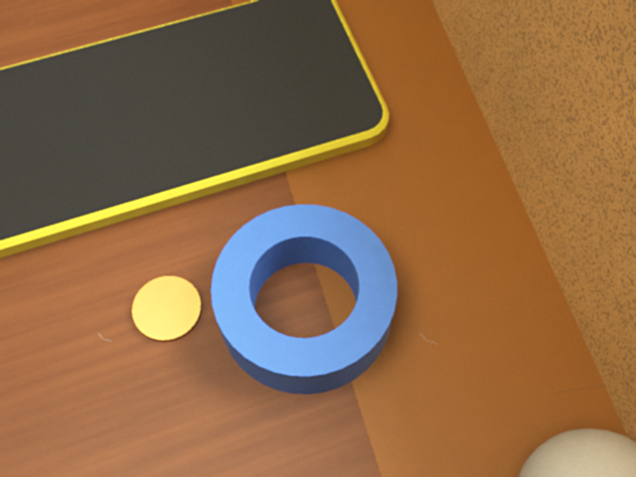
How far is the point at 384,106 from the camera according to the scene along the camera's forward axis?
0.863ft

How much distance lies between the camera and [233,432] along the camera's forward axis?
22.2 cm

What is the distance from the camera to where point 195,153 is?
25.4 cm

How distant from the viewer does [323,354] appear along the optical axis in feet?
0.695

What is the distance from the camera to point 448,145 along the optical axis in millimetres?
265

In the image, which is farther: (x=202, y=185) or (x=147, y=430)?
(x=202, y=185)

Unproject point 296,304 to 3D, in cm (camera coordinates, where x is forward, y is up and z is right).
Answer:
(23.9, -2.1, -0.7)

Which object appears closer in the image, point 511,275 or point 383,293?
point 383,293

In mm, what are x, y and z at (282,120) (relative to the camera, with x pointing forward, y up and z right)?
(260, 40, -12)

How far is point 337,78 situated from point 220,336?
0.100 m

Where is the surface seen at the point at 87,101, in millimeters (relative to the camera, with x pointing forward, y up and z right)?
(264, 47, -80)

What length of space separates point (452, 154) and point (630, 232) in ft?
0.274

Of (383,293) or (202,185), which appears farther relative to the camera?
(202,185)

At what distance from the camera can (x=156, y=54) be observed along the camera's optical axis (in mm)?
273

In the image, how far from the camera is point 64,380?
229 mm

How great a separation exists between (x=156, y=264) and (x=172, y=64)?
0.246ft

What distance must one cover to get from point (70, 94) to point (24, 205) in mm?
45

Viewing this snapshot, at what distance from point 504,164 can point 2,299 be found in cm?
17.1

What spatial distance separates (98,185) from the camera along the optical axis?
0.249 meters

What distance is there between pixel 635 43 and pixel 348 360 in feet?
0.352

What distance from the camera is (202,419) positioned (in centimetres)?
22.3
